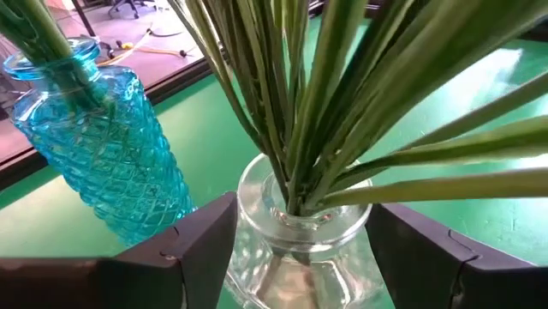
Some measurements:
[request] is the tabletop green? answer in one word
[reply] yes
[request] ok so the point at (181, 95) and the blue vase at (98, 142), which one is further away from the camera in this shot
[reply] I think the point at (181, 95).
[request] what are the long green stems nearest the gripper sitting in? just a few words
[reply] a clear glass vase
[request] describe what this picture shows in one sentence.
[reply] a dark two-fingered gripper is at a clear glass vase holding long green stems, with a textured blue glass vase beside it on a shiny green surface.
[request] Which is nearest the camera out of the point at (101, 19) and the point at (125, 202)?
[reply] That would be the point at (125, 202).
